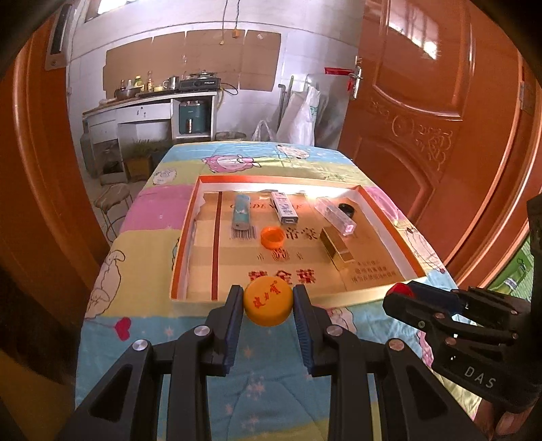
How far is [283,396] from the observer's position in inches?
5.44

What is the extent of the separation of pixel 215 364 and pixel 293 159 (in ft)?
1.656

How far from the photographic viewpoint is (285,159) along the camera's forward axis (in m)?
0.492

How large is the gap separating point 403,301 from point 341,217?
7.43 inches

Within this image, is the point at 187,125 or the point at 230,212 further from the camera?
the point at 187,125

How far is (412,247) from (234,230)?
0.993 feet

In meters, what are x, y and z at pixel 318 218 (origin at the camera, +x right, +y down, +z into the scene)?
(0.076, -0.029, 0.316)

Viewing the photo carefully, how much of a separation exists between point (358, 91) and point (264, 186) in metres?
0.877

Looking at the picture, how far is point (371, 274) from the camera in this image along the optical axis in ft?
0.811

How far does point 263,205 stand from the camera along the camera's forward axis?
32.6 centimetres

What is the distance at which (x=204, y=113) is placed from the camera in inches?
54.79

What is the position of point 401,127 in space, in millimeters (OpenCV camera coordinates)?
(494, -410, 583)

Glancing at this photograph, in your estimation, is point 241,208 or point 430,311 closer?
point 430,311

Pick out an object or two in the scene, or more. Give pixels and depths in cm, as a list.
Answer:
- gold box [335,246]: 25.0 cm
- yellow bottle cap [268,304]: 11.0 cm
- kitchen counter [149,102]: 113.1 cm
- stool [113,200]: 91.7 cm
- white box [285,212]: 29.3 cm
- shallow orange-edged cardboard tray [352,299]: 19.8 cm

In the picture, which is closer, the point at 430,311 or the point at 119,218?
the point at 430,311

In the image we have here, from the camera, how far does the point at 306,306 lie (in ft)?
0.317

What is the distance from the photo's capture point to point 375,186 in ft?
1.537

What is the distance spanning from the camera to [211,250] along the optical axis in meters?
0.242
